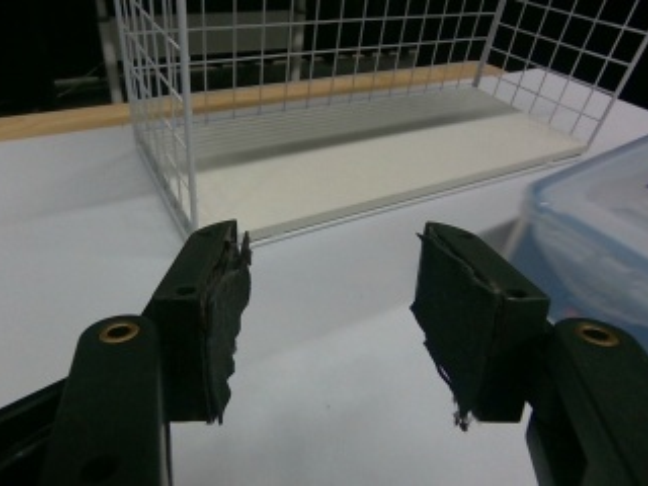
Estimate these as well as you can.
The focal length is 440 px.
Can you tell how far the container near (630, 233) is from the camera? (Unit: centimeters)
about 22.9 centimeters
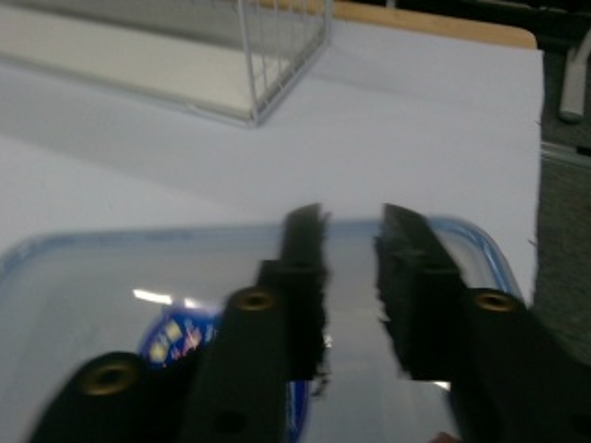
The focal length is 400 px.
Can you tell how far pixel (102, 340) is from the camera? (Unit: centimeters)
about 21.0 centimeters
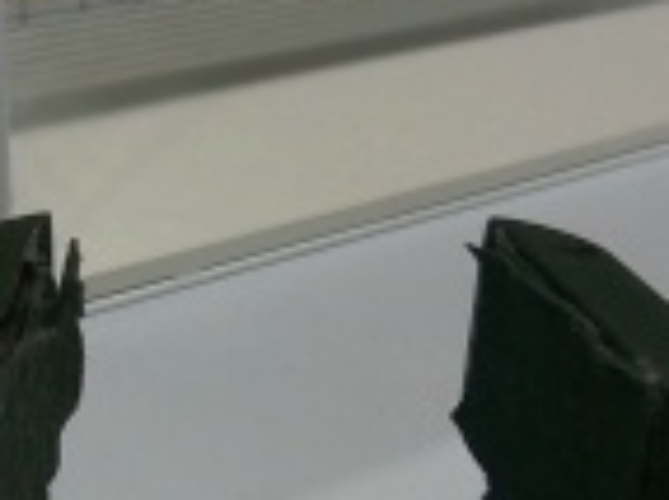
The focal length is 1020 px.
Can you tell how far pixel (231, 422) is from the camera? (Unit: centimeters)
about 26.2 centimeters
